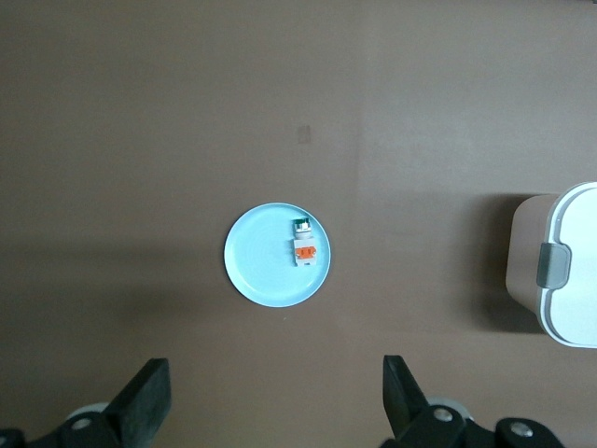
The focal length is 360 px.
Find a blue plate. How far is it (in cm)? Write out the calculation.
Position in the image: (262, 268)
Endpoints: (224, 254), (330, 254)
Apparent size = 330 − 224 = 106 px
True size ≈ 18.6 cm
Depth = focal length × true size ÷ apparent size = 360 × 18.6 ÷ 106 = 63.2 cm
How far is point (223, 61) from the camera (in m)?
0.608
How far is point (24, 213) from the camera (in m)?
0.628
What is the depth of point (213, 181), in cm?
62.9
